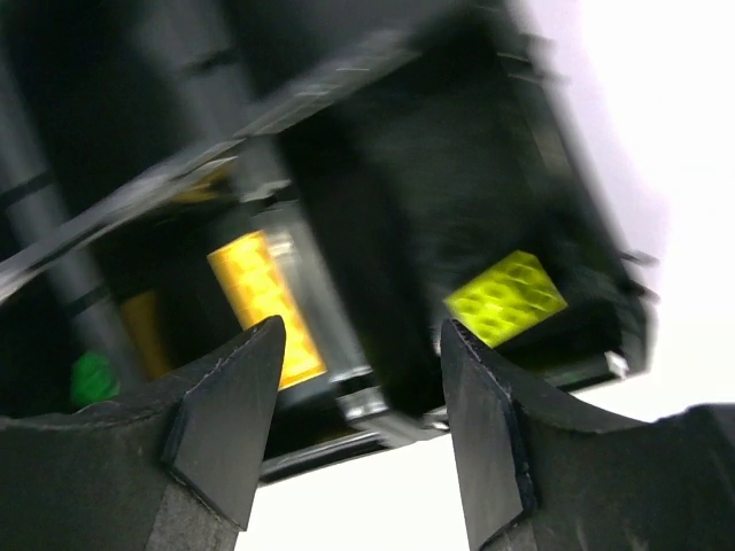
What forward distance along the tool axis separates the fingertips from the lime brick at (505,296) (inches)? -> 2.4 inches
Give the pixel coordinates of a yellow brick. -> (264,304)
